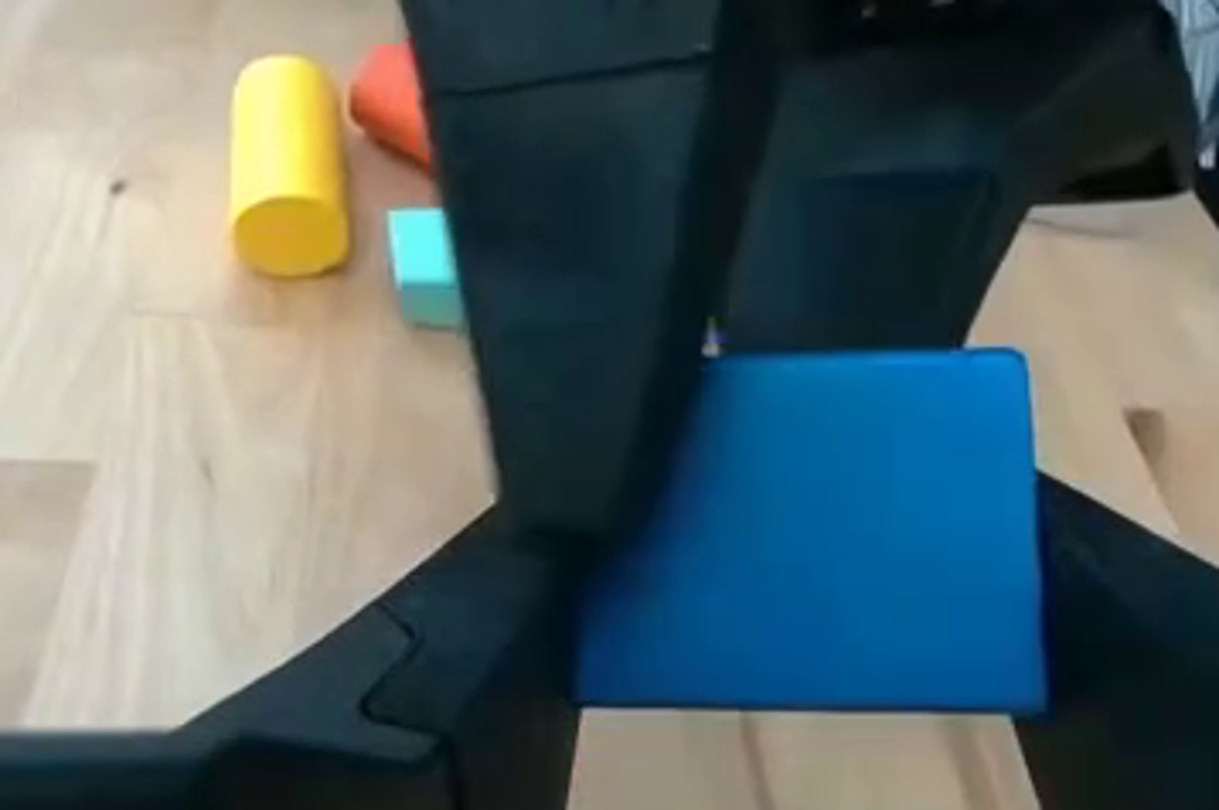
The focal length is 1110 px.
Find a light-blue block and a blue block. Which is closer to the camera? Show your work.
Light-blue block: at (420, 256), depth ≈ 28.6 cm
Blue block: at (822, 587), depth ≈ 8.8 cm
Comparison: 8.8 < 28.6
Closer: blue block
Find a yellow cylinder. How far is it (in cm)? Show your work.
Pixel: (284, 154)
Endpoints: (233, 166), (342, 166)
Apparent size = 342 - 233 = 109 px
True size ≈ 2.7 cm
Distance = focal length × true size / apparent size = 1110 × 2.7 / 109 = 27.5 cm
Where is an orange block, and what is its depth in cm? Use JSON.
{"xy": [383, 90], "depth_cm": 32.2}
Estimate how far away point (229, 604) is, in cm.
22.7
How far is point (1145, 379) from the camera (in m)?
0.353
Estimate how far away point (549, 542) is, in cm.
8.7
